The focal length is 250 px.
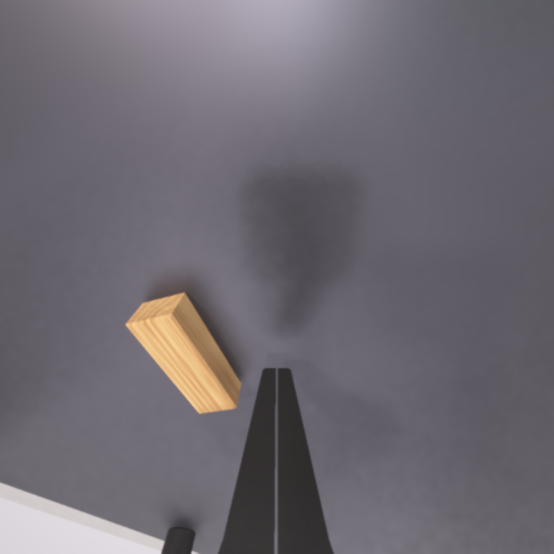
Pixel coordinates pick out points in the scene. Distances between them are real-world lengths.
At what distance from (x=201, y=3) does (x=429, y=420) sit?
224 mm

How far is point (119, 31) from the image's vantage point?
0.071 metres

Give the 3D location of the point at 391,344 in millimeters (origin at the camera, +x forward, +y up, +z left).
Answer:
(129, -34, -58)

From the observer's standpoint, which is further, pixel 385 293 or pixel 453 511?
pixel 453 511

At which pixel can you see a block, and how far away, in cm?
(186, 352), 11.5 cm

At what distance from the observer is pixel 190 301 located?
121mm

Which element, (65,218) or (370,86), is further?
(65,218)

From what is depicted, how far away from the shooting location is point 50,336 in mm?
139

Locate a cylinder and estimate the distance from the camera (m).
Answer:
(178, 541), 0.297 m

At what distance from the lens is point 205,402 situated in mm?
135

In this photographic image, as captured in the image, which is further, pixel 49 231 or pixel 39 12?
pixel 49 231

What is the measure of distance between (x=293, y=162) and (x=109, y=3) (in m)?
0.064

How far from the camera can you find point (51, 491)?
264 millimetres

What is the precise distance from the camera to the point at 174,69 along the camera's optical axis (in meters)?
0.075

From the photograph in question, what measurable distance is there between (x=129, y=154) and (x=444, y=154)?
0.106 meters

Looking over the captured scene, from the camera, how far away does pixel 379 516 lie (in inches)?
10.10

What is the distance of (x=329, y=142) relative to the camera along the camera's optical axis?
0.083 meters

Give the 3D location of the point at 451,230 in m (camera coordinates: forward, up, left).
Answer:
(0.096, 0.017, -0.066)

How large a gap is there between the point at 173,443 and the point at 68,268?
157mm
